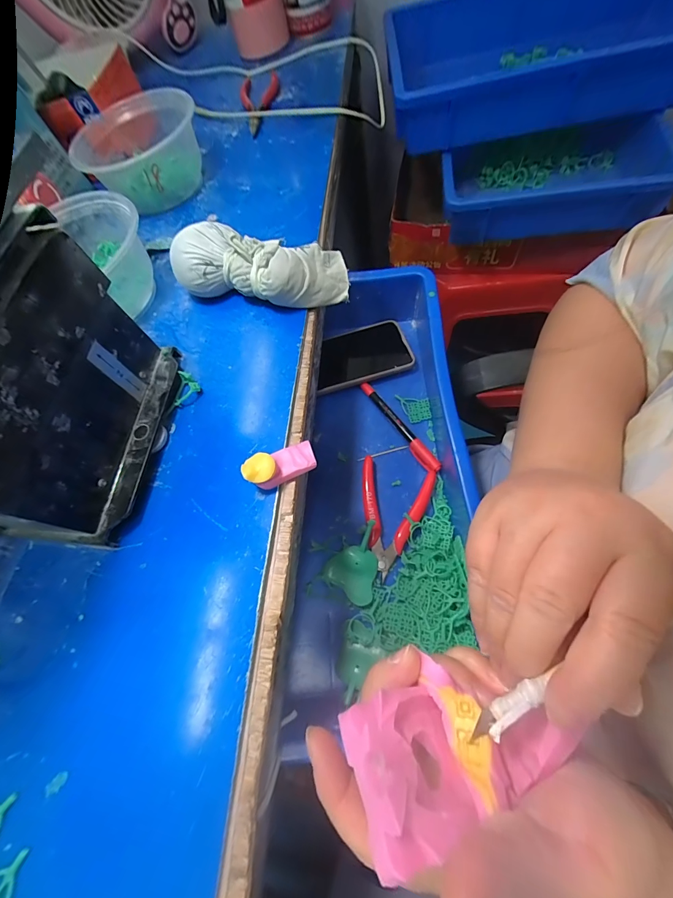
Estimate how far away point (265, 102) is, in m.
0.425
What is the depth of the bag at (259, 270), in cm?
29.0
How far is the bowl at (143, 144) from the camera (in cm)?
37.2
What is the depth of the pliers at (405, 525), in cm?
35.3
